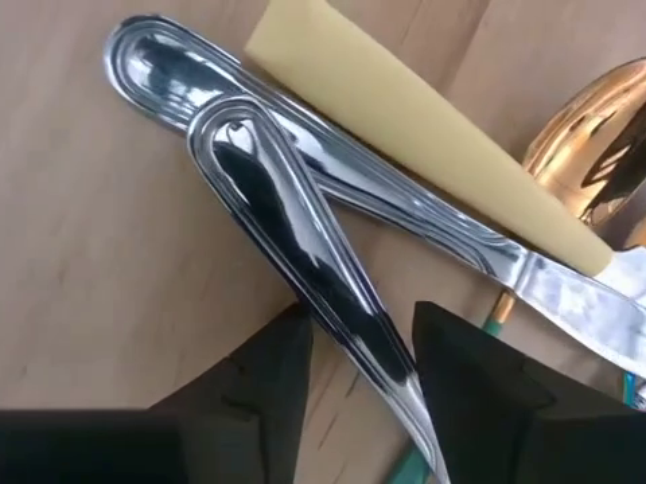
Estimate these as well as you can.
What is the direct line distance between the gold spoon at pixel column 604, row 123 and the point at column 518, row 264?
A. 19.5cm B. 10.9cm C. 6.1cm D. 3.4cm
D. 3.4cm

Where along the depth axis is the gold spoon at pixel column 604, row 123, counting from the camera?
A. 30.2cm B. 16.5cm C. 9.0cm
C. 9.0cm

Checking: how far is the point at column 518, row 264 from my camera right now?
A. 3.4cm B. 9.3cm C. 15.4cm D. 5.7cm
B. 9.3cm

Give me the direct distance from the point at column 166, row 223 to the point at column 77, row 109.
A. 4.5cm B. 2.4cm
B. 2.4cm

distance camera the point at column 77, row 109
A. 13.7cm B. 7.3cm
B. 7.3cm

